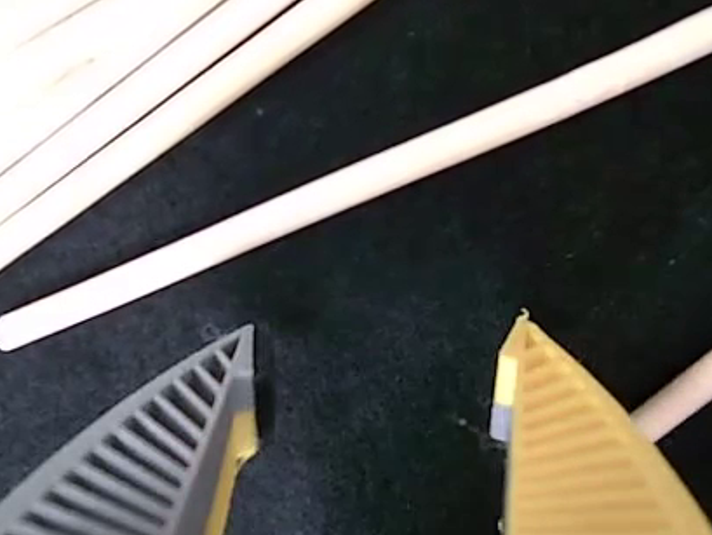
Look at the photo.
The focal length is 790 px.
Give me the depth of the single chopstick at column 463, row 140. It's about 0.12 metres away.
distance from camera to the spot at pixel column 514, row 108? 0.12 metres or so.
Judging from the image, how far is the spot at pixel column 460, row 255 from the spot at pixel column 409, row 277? My estimate is 0.01 metres.
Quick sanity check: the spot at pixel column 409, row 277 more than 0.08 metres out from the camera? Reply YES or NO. YES
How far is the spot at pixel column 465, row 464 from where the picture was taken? The camera is 0.14 metres from the spot at pixel column 465, row 464.
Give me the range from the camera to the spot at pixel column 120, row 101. It's 0.12 metres away.
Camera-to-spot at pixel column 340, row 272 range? That's 0.13 metres.
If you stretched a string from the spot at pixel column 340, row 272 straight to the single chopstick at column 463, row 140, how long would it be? That's roughly 0.03 metres.
